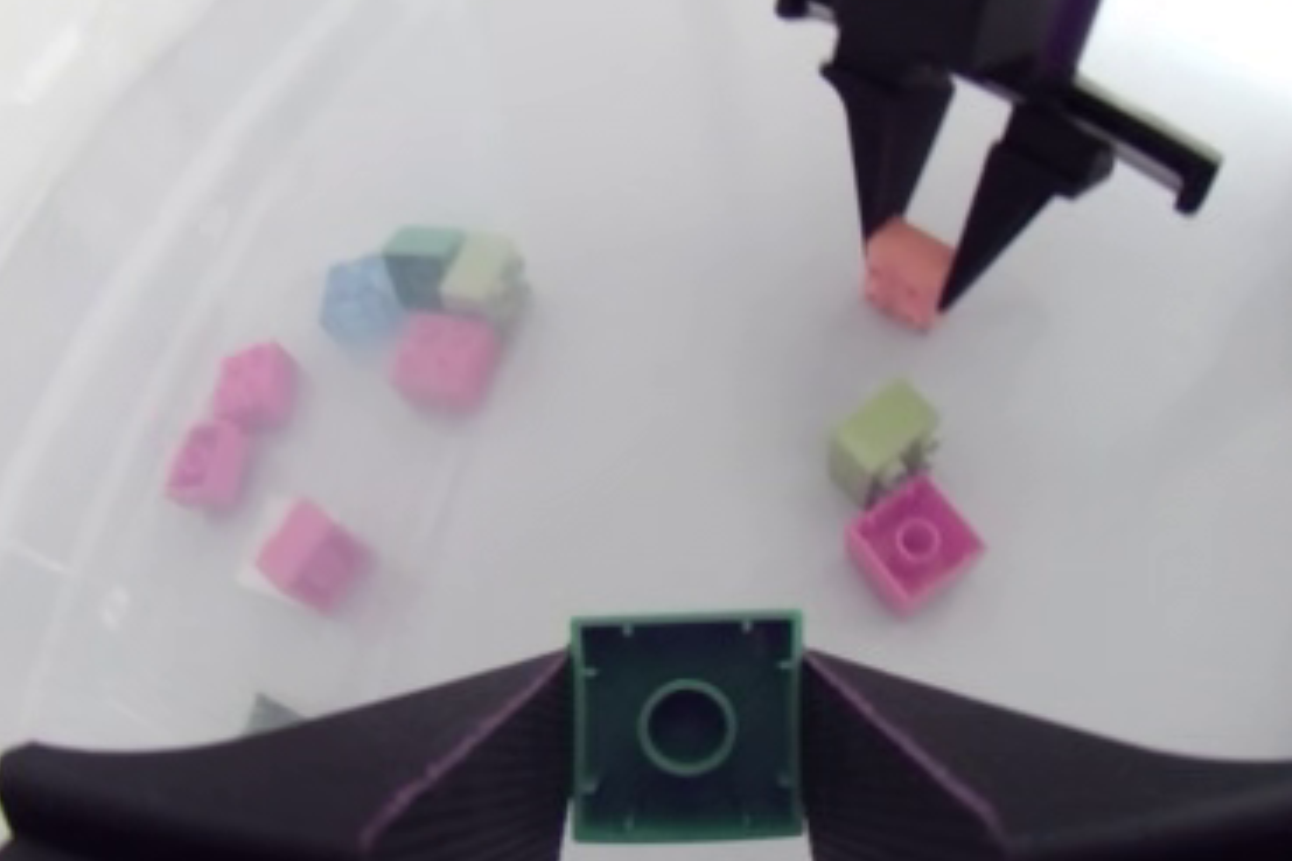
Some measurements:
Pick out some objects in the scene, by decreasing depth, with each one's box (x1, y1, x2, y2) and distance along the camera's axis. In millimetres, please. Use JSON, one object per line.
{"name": "teal toy block", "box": [441, 234, 529, 326], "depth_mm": 290}
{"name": "pink toy block", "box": [392, 312, 501, 413], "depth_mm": 288}
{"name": "pink toy block", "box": [865, 217, 952, 332], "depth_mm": 271}
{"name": "pink toy block", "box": [847, 476, 984, 616], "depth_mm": 240}
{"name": "teal toy block", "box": [830, 382, 938, 508], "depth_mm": 240}
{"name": "teal toy block", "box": [571, 612, 802, 844], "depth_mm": 113}

